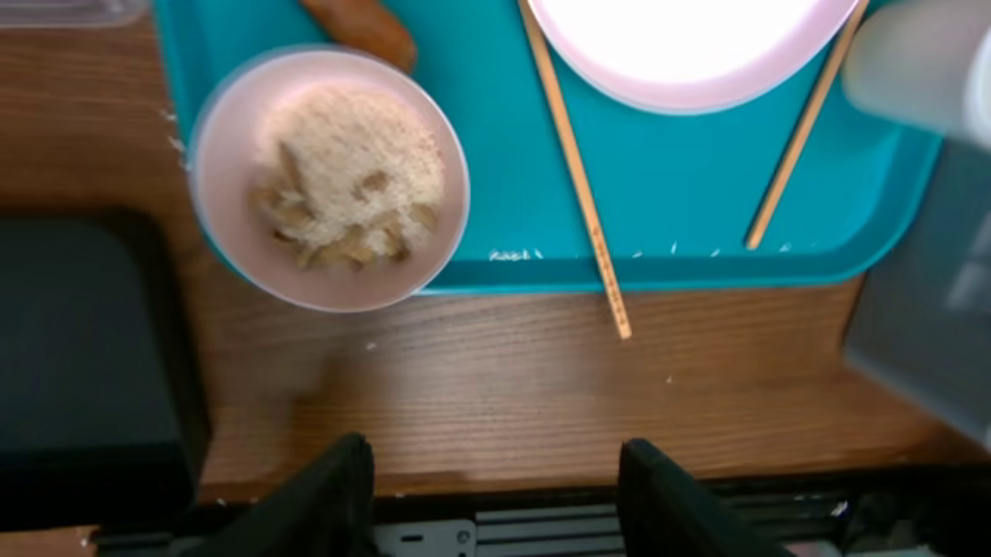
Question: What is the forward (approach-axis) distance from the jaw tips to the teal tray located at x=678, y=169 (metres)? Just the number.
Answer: 0.220

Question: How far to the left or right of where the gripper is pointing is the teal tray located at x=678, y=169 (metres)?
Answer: 0.106 to the right

